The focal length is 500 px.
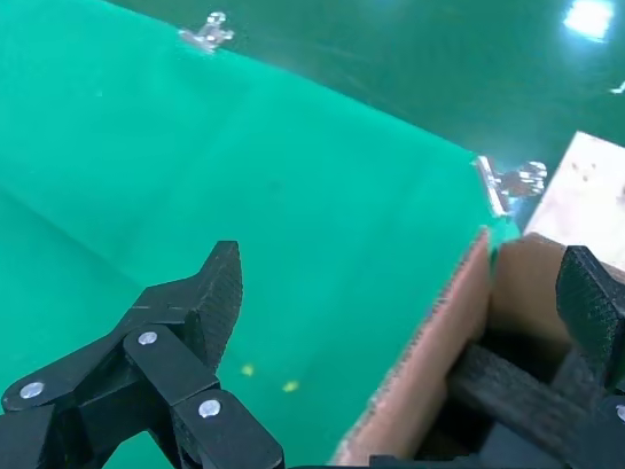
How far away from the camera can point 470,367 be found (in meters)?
0.419

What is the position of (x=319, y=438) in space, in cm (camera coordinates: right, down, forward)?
(0.9, 21.2, 52.4)

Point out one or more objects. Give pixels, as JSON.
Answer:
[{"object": "carton", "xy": [455, 327]}]

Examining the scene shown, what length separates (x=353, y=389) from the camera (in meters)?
0.531

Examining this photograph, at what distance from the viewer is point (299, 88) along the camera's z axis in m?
0.695

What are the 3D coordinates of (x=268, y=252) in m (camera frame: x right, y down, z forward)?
(-0.051, 0.022, 0.625)

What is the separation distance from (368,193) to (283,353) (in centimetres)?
21.3

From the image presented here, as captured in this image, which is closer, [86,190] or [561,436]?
[561,436]

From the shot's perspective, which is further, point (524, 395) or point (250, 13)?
point (250, 13)

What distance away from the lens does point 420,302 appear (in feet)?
1.771

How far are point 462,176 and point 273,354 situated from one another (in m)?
0.300

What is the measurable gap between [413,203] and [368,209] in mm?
54

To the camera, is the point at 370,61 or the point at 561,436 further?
the point at 370,61

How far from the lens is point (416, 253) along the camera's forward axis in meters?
0.560

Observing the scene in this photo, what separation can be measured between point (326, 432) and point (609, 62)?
0.532 meters

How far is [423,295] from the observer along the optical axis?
54.1 cm

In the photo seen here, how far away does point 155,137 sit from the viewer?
2.505 ft

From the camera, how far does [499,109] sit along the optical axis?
0.583 meters
